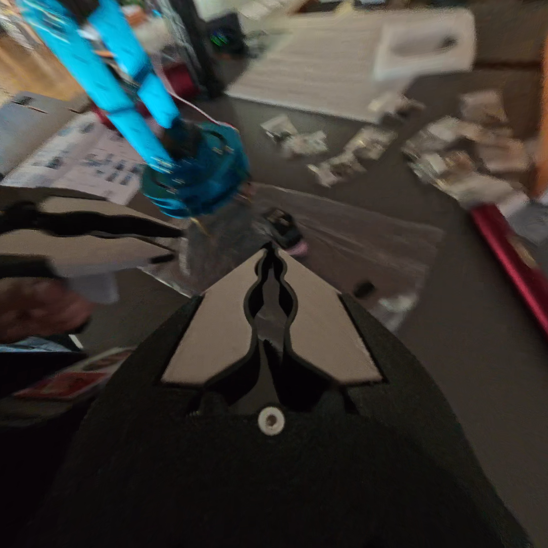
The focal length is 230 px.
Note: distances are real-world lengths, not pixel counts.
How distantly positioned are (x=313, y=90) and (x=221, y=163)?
10.29 inches

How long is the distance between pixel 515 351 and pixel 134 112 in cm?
34.6

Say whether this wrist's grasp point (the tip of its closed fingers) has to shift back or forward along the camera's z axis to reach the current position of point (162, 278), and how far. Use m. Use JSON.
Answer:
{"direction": "forward", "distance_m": 0.131}

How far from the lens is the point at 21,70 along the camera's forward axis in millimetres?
3680

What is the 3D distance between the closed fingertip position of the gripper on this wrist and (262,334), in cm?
10.1

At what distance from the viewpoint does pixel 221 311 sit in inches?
3.42

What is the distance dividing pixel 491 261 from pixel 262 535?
0.836ft

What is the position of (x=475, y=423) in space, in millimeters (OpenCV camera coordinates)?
(138, 102, 157)

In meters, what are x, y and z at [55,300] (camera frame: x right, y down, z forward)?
(-0.153, 0.019, 0.161)

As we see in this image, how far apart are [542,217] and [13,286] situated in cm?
41.2

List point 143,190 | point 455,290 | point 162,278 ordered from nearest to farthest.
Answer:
point 455,290, point 143,190, point 162,278

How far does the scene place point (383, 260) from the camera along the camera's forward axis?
8.81 inches

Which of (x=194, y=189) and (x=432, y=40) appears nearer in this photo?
(x=194, y=189)

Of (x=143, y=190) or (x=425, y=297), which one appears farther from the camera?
(x=143, y=190)

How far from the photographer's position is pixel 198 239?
298mm

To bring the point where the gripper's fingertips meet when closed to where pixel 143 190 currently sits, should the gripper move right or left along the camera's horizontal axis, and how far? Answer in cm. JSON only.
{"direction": "left", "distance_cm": 13.9}

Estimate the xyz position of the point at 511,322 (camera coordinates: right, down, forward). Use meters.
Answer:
(0.182, 0.038, 0.176)

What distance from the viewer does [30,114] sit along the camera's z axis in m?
1.979

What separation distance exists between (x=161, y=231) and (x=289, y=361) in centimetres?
14.3

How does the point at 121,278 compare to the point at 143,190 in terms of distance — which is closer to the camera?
the point at 143,190

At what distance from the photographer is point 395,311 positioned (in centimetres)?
20.1

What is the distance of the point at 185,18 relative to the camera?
1.164 feet

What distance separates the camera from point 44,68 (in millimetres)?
3731

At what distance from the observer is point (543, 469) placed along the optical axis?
0.461 feet

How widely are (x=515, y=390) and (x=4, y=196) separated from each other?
0.382m

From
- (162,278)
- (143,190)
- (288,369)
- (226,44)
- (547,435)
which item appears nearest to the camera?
(288,369)

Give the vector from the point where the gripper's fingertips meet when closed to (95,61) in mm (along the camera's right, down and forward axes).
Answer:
(-122, -131, 6)
